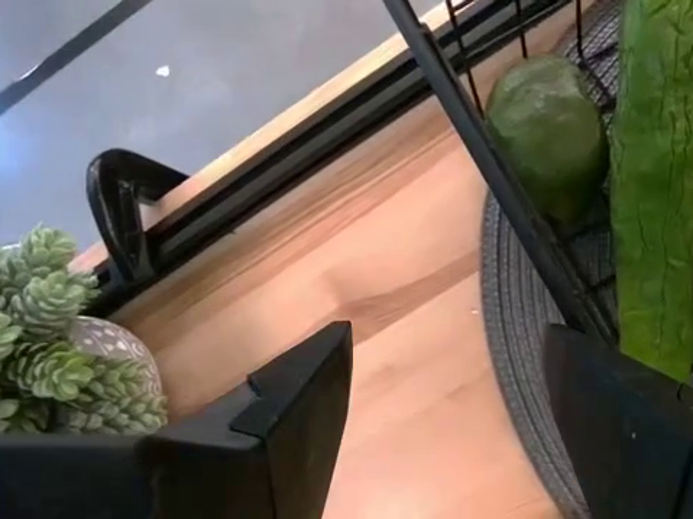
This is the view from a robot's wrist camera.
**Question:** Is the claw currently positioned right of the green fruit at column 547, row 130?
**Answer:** Nope

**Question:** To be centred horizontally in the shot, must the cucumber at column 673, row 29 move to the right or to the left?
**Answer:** left

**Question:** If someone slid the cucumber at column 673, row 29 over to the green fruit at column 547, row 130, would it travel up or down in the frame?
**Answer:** down

